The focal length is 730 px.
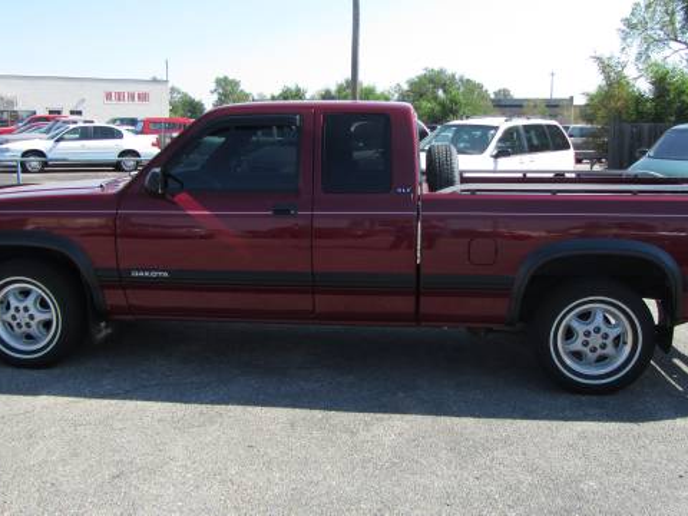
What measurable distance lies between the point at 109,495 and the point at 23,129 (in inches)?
1305

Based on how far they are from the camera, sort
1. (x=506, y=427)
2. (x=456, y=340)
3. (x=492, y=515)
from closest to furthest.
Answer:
(x=492, y=515) < (x=506, y=427) < (x=456, y=340)

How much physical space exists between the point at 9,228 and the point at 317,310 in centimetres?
218

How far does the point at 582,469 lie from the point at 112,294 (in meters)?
3.18

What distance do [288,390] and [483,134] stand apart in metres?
9.31

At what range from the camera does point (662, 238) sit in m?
4.52

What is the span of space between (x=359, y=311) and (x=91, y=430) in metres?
1.81

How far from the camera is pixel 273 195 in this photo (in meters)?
4.80

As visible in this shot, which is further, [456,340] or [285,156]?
[456,340]

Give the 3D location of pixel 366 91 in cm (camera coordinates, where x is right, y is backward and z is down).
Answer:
(136, -4469, -1020)

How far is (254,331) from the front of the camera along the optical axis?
617cm

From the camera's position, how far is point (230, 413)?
4426 millimetres

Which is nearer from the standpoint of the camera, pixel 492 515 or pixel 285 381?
pixel 492 515

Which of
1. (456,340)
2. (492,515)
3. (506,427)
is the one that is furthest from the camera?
(456,340)

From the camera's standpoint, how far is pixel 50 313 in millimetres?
5137

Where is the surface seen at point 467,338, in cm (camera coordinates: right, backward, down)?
(103, -607, 67)

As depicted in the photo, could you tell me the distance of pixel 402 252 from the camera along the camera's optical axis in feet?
15.3

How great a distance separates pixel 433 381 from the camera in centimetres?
502

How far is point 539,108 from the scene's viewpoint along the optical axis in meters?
69.4

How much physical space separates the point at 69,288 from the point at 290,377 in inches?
65.3

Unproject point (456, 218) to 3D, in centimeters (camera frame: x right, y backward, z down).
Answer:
(71, -459, -25)

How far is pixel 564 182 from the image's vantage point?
582cm

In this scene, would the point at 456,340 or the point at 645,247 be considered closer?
the point at 645,247
